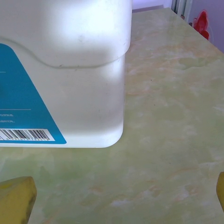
Which of the spot at (82, 26) or the spot at (3, 65) is the shorter distance from the camera?
A. the spot at (82, 26) B. the spot at (3, 65)

A. the spot at (82, 26)

Which is more close to camera, the white storage bin at (42, 70) or the spot at (209, 83)?
A. the white storage bin at (42, 70) B. the spot at (209, 83)

A. the white storage bin at (42, 70)

how far apart the white storage bin at (42, 70) and the spot at (123, 188)
A. 1.0 inches B. 9.4 inches C. 2.2 inches D. 4.5 inches

D. 4.5 inches

Depth to the spot at (121, 38), please.
A. 2.0 inches B. 3.4 inches

B. 3.4 inches

Has the spot at (32, 78) got more than 8 inches of space between it and the camera?
A. No B. Yes

A. No

I want the one farther from the camera, the spot at (202, 75) or the spot at (123, 188).
A. the spot at (123, 188) B. the spot at (202, 75)

B. the spot at (202, 75)

